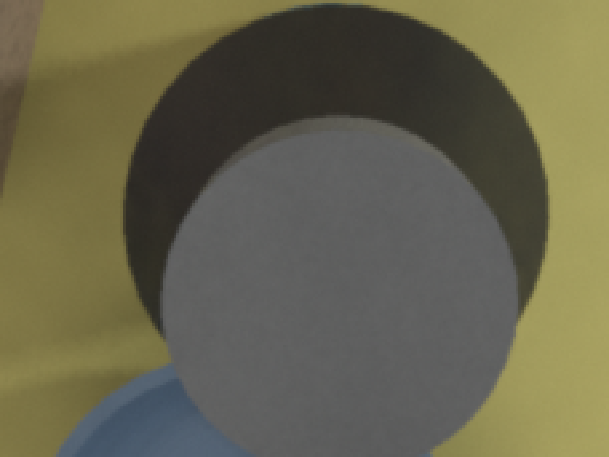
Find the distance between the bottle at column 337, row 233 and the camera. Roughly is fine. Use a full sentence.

By my estimate, the bottle at column 337, row 233 is 4 in from the camera.

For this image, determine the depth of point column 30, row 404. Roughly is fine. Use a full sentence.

From the lens, point column 30, row 404 is about 10 in away.

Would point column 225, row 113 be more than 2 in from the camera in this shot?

Yep

